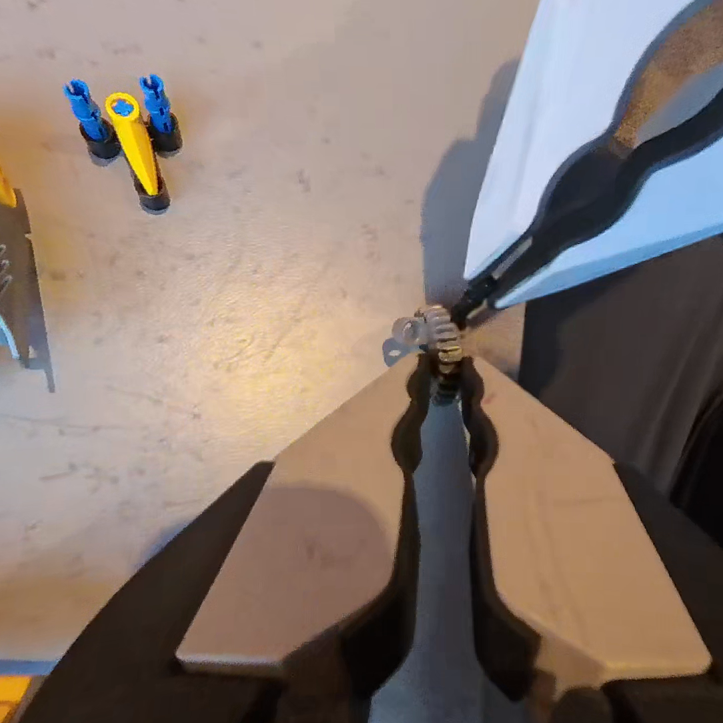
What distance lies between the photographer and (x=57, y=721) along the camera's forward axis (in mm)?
61

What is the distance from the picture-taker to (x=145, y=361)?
157 mm

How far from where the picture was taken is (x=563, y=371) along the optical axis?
0.914 feet

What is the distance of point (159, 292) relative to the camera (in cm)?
16.1

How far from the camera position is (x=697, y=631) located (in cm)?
5.8

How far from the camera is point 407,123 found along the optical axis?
185 millimetres

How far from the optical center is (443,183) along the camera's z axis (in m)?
0.183

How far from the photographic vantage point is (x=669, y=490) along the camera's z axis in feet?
0.886

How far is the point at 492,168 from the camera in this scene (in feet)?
0.402
